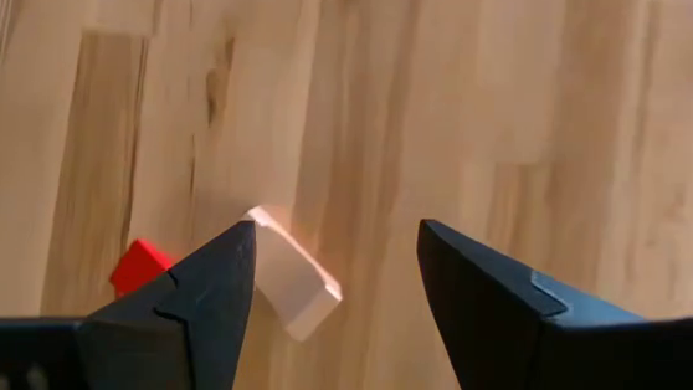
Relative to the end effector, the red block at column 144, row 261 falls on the left.
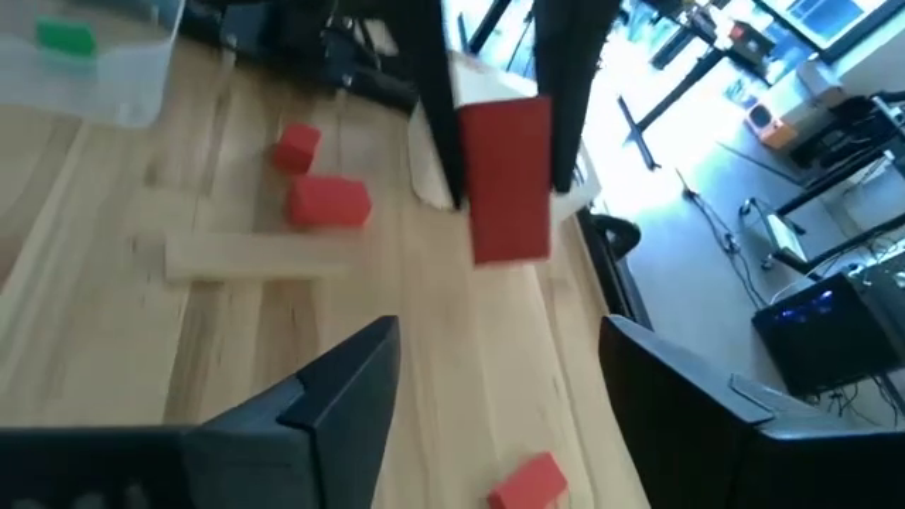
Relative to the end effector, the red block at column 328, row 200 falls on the left.
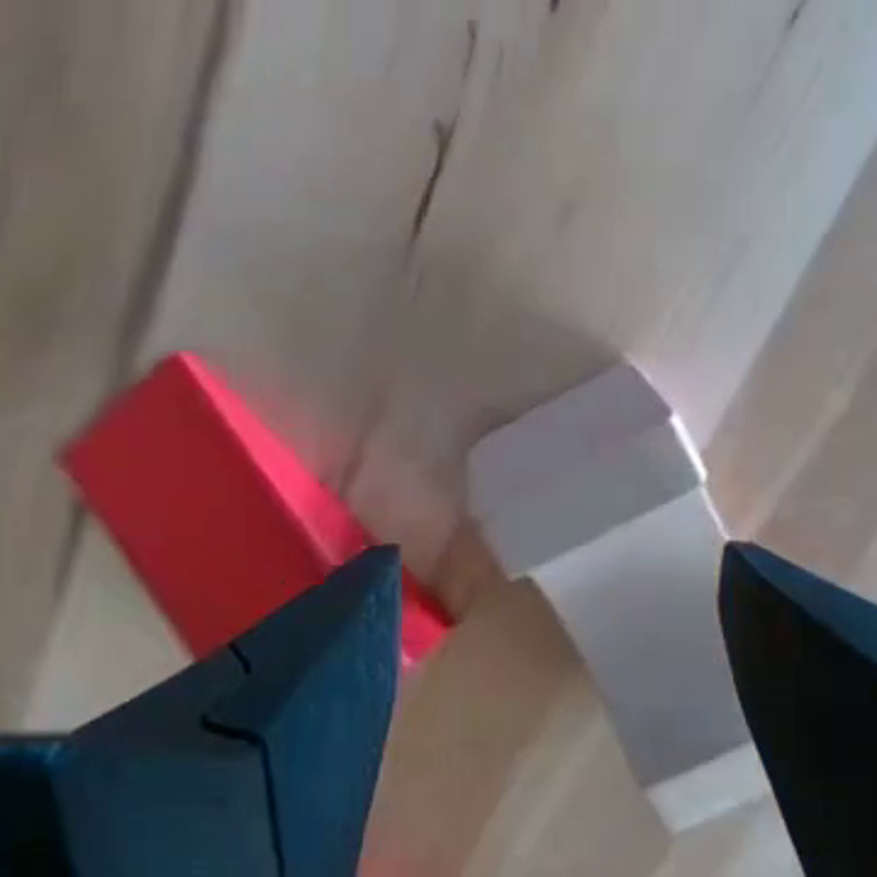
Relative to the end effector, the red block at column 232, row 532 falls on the left.
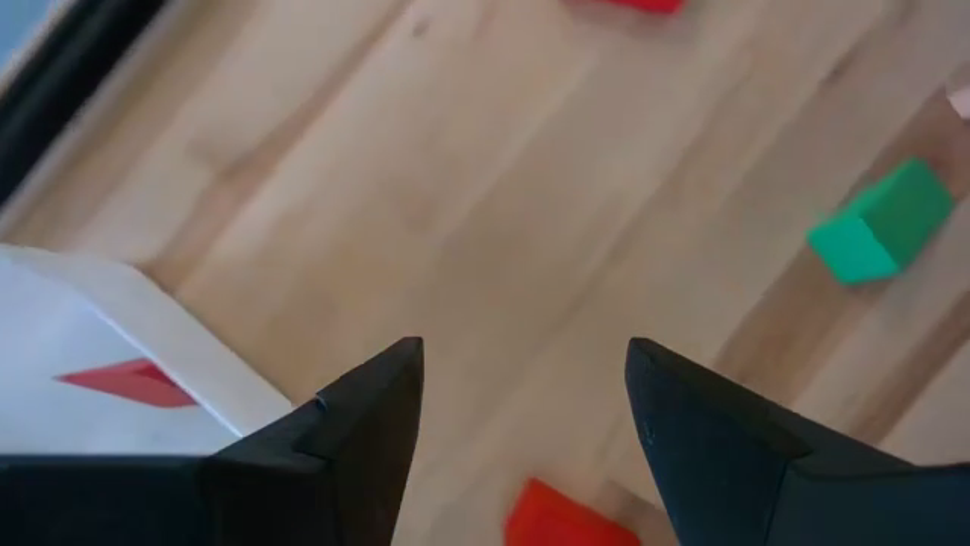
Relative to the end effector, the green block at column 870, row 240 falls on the right.
